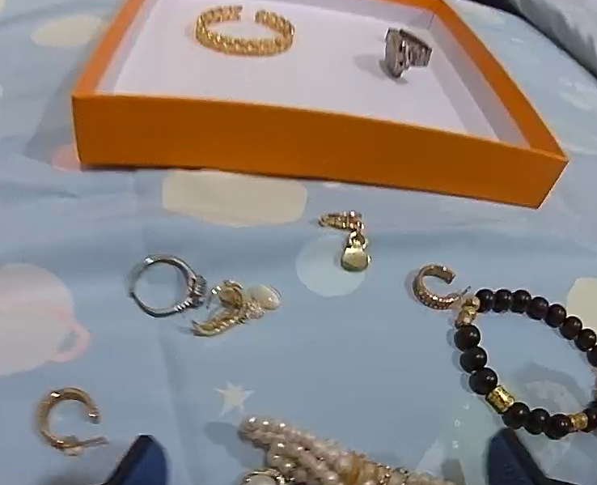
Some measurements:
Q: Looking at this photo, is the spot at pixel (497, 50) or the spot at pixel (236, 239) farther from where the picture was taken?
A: spot at pixel (497, 50)
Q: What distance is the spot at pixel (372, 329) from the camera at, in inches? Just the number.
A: 6.2
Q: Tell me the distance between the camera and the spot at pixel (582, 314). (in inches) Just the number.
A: 7.1
